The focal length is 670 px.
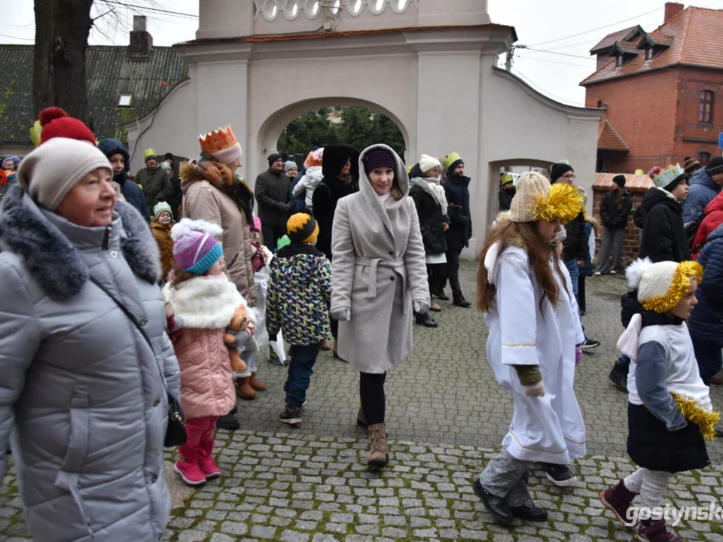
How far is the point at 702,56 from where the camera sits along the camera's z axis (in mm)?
42302

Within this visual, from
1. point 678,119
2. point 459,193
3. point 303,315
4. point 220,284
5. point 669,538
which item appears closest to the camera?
point 669,538

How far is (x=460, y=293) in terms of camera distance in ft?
29.8

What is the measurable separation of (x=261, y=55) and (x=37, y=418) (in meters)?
13.0

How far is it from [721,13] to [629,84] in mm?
7758

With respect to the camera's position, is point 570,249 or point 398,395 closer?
point 398,395

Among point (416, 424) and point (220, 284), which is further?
point (416, 424)

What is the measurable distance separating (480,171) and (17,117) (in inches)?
1037

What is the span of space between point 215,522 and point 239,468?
2.18ft

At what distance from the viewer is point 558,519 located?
3605 mm

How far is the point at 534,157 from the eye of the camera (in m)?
13.2

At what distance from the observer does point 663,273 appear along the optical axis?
3.33 metres

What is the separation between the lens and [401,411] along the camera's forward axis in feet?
17.1

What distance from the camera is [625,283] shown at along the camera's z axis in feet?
38.7

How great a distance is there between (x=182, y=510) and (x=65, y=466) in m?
1.62

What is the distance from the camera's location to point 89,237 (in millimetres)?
2219

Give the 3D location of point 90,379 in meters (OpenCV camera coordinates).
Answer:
(-0.87, 0.35, 2.17)

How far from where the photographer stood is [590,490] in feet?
12.9

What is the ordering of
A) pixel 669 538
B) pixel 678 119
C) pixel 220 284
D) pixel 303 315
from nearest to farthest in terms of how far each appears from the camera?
1. pixel 669 538
2. pixel 220 284
3. pixel 303 315
4. pixel 678 119

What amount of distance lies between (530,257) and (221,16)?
12622 mm

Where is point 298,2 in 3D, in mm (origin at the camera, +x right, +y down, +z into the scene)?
(-1308, -5593, 14060)

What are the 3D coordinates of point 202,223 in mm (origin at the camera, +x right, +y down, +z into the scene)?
(-936, -281, 3978)

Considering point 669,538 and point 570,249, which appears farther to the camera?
point 570,249
